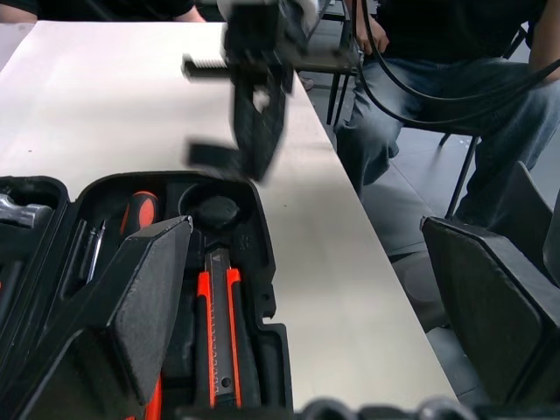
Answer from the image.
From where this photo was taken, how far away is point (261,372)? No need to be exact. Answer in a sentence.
The camera is 8 inches from point (261,372).
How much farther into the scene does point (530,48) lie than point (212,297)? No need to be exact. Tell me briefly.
Approximately 25 inches.
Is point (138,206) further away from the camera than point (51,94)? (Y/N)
N.
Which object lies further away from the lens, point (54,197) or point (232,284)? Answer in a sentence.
I'd go with point (54,197).
